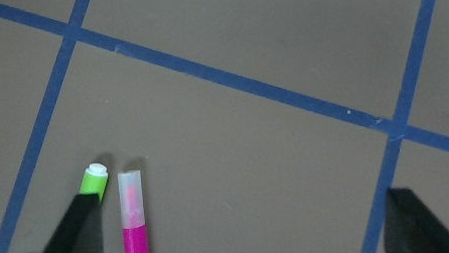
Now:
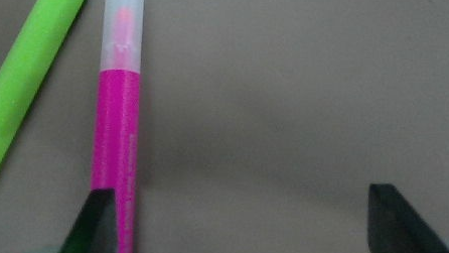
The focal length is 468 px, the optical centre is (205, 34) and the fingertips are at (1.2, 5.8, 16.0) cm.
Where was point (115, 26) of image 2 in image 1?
[127, 201]
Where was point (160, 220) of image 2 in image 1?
out of view
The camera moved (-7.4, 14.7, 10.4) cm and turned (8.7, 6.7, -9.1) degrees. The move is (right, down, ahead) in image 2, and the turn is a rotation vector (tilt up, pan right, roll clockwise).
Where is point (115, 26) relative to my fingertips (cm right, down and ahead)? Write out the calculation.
In image 1: (127, 201)
Lens distortion: small
With the camera's turn undone = (127, 201) rotated by (-8.7, -6.7, 9.1) degrees = (28, 272)
Shift in y = 272 − 26 = 246 px
Pixels from centre = 272 − 34 = 238 px
Depth = (focal length × move down − pixels from centre × move ahead) / shift = (468 × 14.7 − 238 × 10.4) / 246 = (6879.6 − 2475.2) / 246 = 4404.4 / 246 = 17.9 cm
Right of the camera = (x − centre x) × depth / focal length = (115 − 205) × 17.9 / 468 = -3.4 cm
Down from the camera = (y − centre y) × depth / focal length = (26 − 34) × 17.9 / 468 = -0.3 cm
From the fingertips = (right, down, depth) − fingertips = (-3.4, -0.3, 17.9) − (1.2, 5.8, 16.0) = (-4.6, -6.1, 1.9) cm
Is that point where the fingertips would close? no
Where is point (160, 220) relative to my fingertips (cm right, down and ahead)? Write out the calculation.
In image 1: out of view, so can't triangulate
Estimated depth ≈ 17.5 cm
Right of the camera = (x − centre x) × depth / focal length = (160 − 205) × 17.5 / 468 = -1.7 cm
Down from the camera = (y − centre y) × depth / focal length = (220 − 34) × 17.5 / 468 = 7.0 cm
From the fingertips = (right, down, depth) − fingertips = (-1.7, 7.0, 17.5) − (1.2, 5.8, 16.0) = (-2.9, 1.2, 1.5) cm
Is that point where the fingertips would close? maybe
